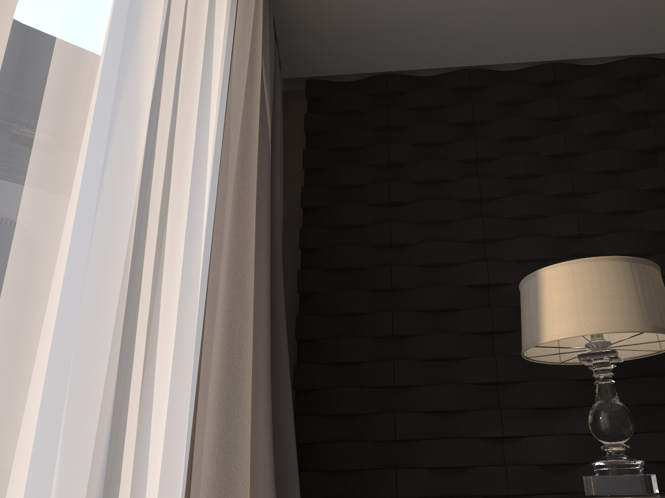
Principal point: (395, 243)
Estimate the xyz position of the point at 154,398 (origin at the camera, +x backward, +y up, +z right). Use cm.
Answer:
(-104, -28, -44)

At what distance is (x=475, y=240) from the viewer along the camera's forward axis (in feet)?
8.00

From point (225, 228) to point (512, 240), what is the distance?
1.31m

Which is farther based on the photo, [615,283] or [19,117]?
[615,283]

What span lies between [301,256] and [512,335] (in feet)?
3.20

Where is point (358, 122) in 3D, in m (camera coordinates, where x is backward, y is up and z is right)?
(-2.72, 0.57, -0.18)

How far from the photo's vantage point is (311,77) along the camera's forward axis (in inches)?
115

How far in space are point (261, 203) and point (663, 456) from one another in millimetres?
1661

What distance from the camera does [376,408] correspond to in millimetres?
2211

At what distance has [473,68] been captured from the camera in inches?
109

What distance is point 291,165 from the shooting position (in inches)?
107

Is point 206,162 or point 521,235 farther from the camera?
point 521,235

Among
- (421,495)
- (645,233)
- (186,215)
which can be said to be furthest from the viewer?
(645,233)

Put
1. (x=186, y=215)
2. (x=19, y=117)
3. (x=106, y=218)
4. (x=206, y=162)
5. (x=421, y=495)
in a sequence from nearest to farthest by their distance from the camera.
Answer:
(x=19, y=117), (x=106, y=218), (x=186, y=215), (x=206, y=162), (x=421, y=495)

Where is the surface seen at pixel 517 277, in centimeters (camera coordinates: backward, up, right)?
(-237, -14, 50)

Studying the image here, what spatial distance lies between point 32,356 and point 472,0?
2.25 m

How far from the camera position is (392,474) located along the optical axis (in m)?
2.09

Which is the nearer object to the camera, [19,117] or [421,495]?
[19,117]

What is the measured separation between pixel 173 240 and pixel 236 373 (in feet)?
1.64

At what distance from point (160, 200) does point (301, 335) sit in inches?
54.6

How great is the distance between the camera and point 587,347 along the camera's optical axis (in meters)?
1.76

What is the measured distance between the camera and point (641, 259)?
165 centimetres

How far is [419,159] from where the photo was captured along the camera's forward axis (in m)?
2.62
